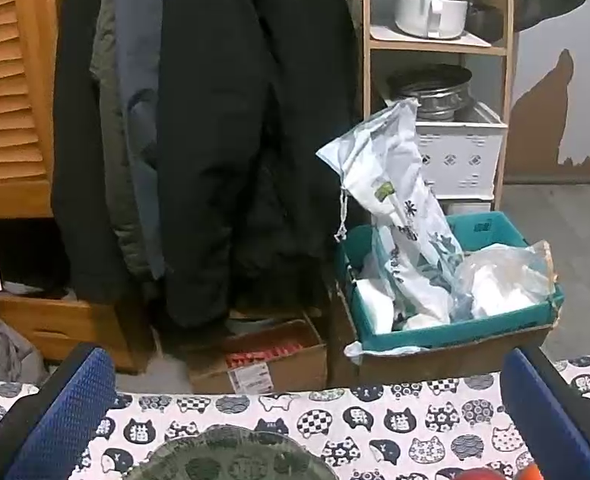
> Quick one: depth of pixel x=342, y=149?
63.4 cm
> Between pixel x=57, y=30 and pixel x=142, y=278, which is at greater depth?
pixel x=142, y=278
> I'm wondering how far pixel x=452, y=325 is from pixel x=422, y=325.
6.3 cm
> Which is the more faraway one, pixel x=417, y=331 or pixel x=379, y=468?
pixel x=417, y=331
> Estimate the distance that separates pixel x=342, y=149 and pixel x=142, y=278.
39.4 cm
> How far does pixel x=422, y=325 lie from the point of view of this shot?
71.7 cm
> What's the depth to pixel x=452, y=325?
66.5 cm
